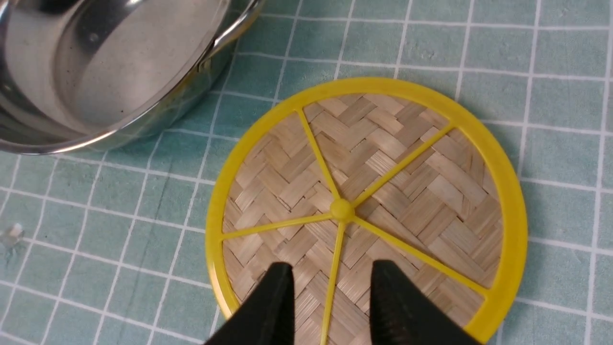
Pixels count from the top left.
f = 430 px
**Please report the distance between the lens and the spot at (266, 76).**
about 346 millimetres

**State how much farther from the camera the spot at (101, 88) is than the spot at (548, 51).**
about 79 millimetres

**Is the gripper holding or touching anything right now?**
The gripper doesn't appear to be holding anything; its dark fingers are open at the bottom of the view.

**Guess how far the spot at (515, 319) is from the lens.**
about 259 millimetres

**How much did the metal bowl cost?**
Can't tell from the photo.

**So how far away from us is the lid seen at (342, 209) in this picture?**
about 269 millimetres

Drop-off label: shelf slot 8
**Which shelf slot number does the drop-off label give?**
The label gives shelf slot 8.

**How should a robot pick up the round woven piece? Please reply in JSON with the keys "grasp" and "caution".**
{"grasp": "pinch the raised outer rim", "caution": "avoid pressing on the woven middle"}

